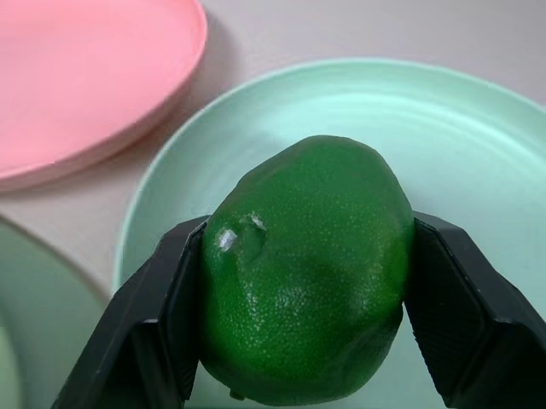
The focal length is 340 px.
Input: What's the distance to the spot at (243, 104) from the camera position? In millimeters, please.
Output: 160 mm
Input: The half-hidden mint plate at pixel (479, 154) is how far from the camera? In millimeters, please.
Output: 160 mm
Input: In three-dimensional space, how far apart are the half-hidden mint plate at pixel (479, 154) and the small round dark green fruit at pixel (304, 270)? In millimeters, please.
Output: 138 mm
Input: What's the range from the camera to the spot at (319, 199)? In millimeters, please.
Output: 74 mm
Input: Give me the range from the camera to the small round dark green fruit at pixel (304, 270). In millimeters, please.
Output: 66 mm
